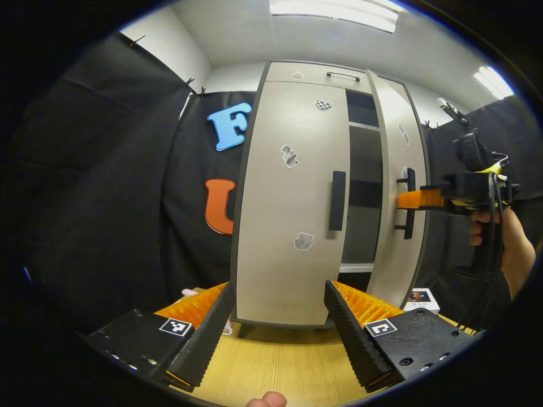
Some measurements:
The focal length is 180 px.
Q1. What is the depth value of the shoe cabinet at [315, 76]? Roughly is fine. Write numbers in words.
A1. sixteen inches

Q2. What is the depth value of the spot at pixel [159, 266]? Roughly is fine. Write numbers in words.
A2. thirty inches

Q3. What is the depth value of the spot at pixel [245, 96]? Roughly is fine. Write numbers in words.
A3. thirty-eight inches

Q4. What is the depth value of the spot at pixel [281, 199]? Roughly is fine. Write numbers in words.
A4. fifteen inches

